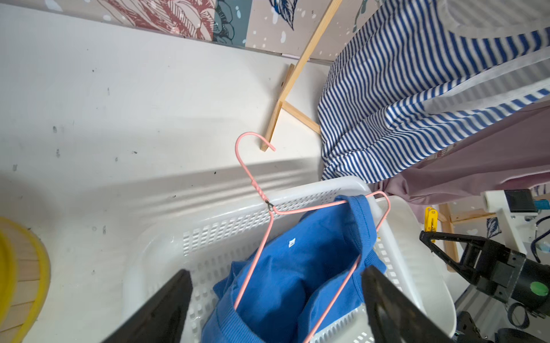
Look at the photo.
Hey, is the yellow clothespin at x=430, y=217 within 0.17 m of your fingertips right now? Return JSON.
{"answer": false}

